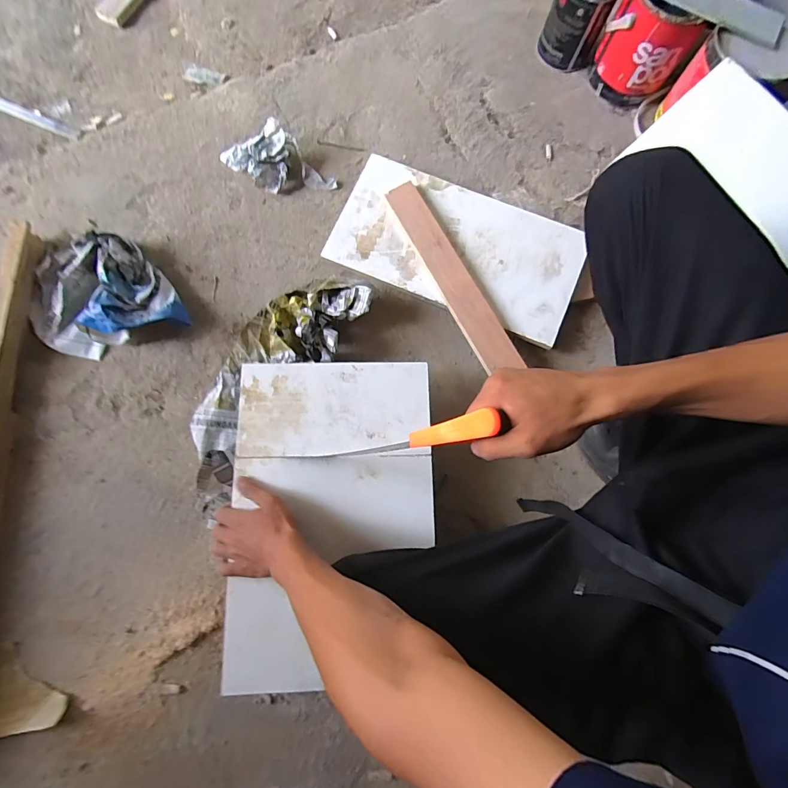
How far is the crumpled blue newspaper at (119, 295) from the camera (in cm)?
62.8
